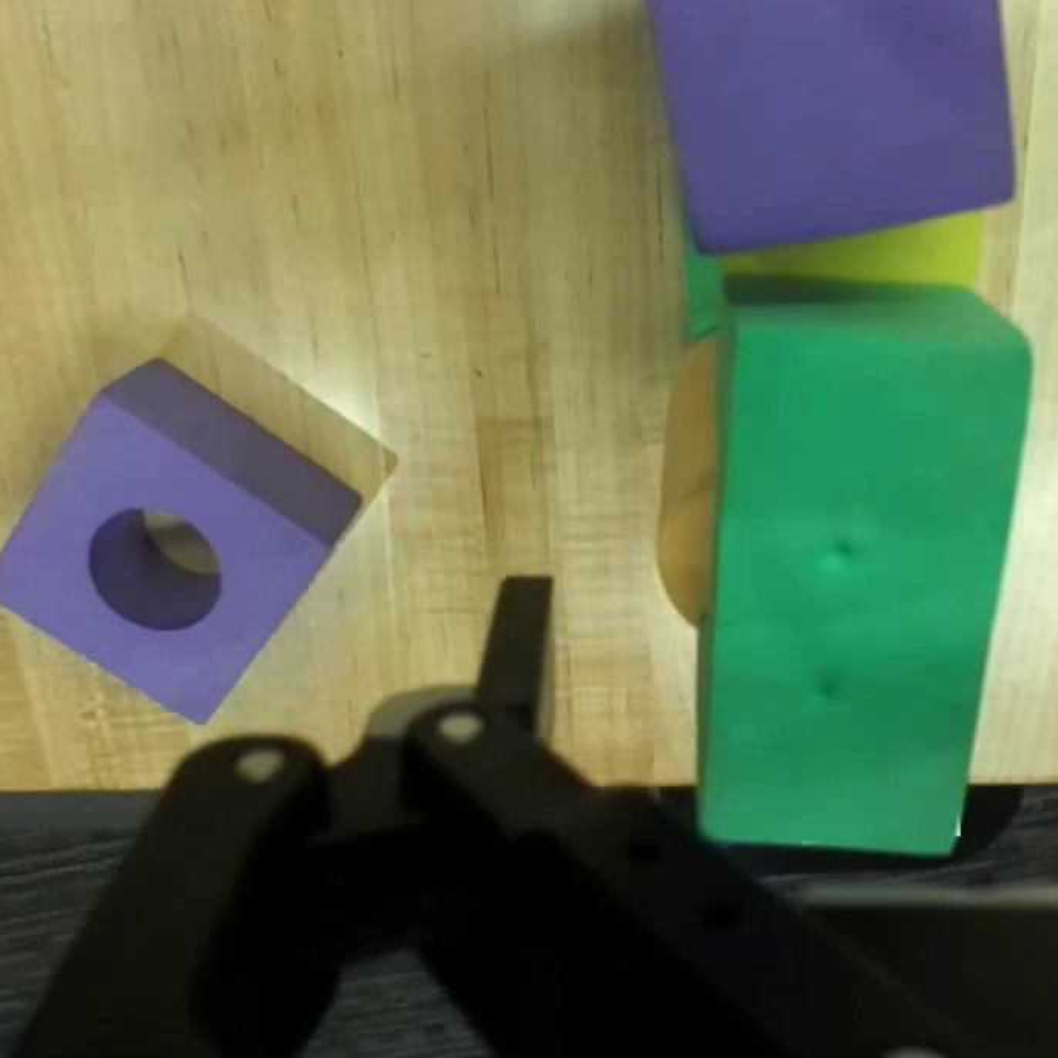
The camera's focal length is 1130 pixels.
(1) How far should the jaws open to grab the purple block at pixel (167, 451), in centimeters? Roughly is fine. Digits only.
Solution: 7
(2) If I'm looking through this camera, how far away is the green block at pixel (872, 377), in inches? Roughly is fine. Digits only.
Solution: 5
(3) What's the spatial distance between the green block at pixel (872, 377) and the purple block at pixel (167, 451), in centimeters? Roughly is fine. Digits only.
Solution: 23
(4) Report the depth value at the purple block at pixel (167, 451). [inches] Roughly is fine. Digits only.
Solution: 12
